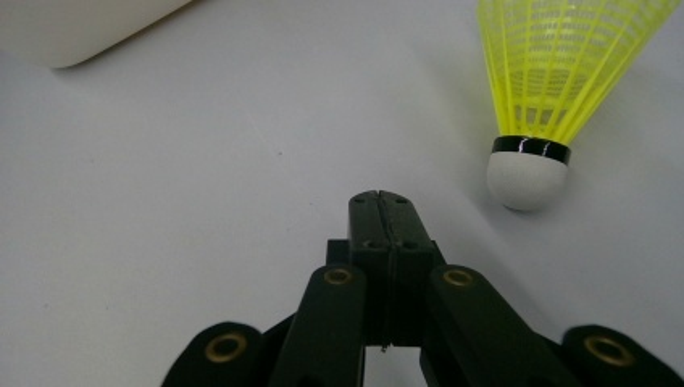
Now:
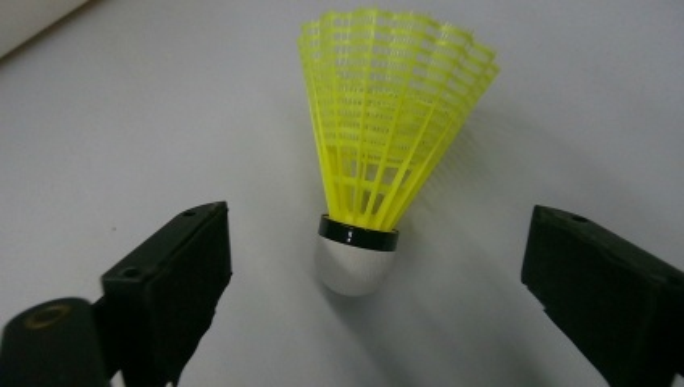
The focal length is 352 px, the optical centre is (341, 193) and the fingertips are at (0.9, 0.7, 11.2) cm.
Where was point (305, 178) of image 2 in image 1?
[461, 119]
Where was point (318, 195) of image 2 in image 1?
[474, 134]
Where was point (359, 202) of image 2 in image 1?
[540, 119]
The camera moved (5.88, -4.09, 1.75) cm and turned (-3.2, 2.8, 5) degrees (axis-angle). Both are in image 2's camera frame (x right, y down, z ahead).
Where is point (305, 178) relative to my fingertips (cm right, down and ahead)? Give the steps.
Same point in image 1: (461, 119)
Lens distortion: small
Corrected for the turn = (461, 119) rotated by (3.2, -2.8, -5) degrees = (436, 90)
Disparity in x = 436 − 305 = 131 px
Pixels from centre = 436 − 341 = 95 px
Depth = (focal length × move right − pixels from centre × move ahead) ÷ disparity = (352 × 5.88 − 95 × 1.75) ÷ 131 = (2069.76 − 166.25) ÷ 131 = 1903.51 ÷ 131 = 14.5 cm
Right of the camera = (x − centre x) × depth ÷ focal length = (305 − 341) × 14.5 ÷ 352 = -1.5 cm
Down from the camera = (y − centre y) × depth ÷ focal length = (178 − 193) × 14.5 ÷ 352 = -0.6 cm
Offset = (right, down, depth) − fingertips = (-1.5, -0.6, 14.5) − (0.9, 0.7, 11.2) = (-2.4, -1.3, 3.3) cm
Would closing now pinch that exact spot? no
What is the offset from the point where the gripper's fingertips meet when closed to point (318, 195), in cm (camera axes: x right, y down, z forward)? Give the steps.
Same point in image 1: (474, 134)
Lens distortion: small
Corrected for the turn = (474, 134) rotated by (3.2, -2.8, -5) degrees = (450, 104)
Disparity in x = 450 − 318 = 132 px
Pixels from centre = 450 − 341 = 109 px
Depth = (focal length × move right − pixels from centre × move ahead) ÷ disparity = (352 × 5.88 − 109 × 1.75) ÷ 132 = (2069.76 − 190.75) ÷ 132 = 1879.01 ÷ 132 = 14.2 cm
Right of the camera = (x − centre x) × depth ÷ focal length = (318 − 341) × 14.2 ÷ 352 = -0.9 cm
Down from the camera = (y − centre y) × depth ÷ focal length = (195 − 193) × 14.2 ÷ 352 = 0.1 cm
Offset = (right, down, depth) − fingertips = (-0.9, 0.1, 14.2) − (0.9, 0.7, 11.2) = (-1.8, -0.6, 3.0) cm
Would closing now pinch that exact spot? no
